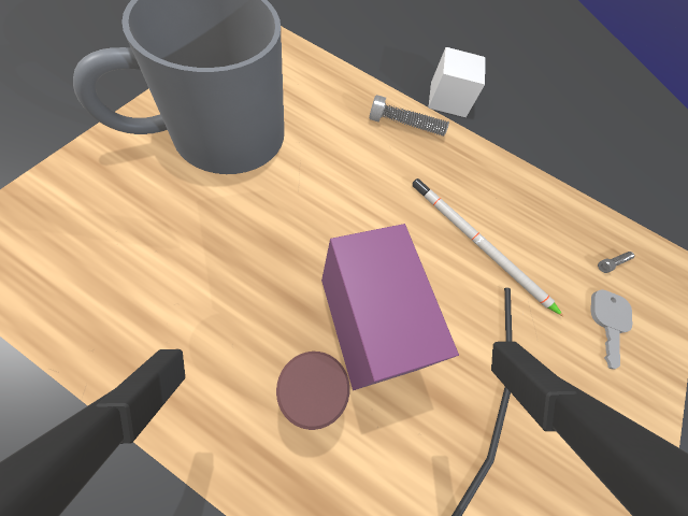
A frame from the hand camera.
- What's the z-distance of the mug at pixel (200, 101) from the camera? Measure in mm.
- Approximately 180 mm.
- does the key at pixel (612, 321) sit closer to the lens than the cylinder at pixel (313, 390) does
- Nope.
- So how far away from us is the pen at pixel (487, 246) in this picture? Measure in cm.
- The depth is 23.0 cm.
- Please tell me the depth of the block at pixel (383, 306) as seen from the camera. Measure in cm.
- 15.0 cm from the camera.
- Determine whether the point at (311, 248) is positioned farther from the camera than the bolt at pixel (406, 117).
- Nope.
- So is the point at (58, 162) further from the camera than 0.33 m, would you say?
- Nope.
